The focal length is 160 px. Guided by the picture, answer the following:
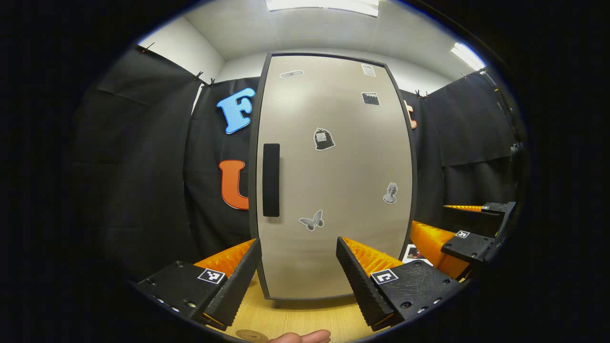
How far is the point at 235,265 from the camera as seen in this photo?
85 mm

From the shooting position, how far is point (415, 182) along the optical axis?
1.061 ft

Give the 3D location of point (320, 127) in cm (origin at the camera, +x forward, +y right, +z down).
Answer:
(32.1, 3.6, -11.2)

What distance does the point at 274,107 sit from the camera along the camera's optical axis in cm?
32.0

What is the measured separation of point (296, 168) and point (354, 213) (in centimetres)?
16.9

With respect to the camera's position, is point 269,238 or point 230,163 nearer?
point 269,238

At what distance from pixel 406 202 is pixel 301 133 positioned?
12.78 inches

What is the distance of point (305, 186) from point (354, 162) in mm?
122

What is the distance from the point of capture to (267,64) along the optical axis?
33.0 centimetres

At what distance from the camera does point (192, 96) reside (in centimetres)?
72.3

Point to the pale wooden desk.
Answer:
[305, 319]

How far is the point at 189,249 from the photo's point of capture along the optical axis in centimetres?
64.6

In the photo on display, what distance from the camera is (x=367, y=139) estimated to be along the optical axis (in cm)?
32.5

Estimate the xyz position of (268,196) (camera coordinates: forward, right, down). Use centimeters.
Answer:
(27.8, -6.6, 5.2)

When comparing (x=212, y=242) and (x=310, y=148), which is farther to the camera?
(x=212, y=242)

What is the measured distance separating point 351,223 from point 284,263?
0.639ft

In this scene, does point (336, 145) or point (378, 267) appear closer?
point (378, 267)

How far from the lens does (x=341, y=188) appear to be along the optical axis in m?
0.316
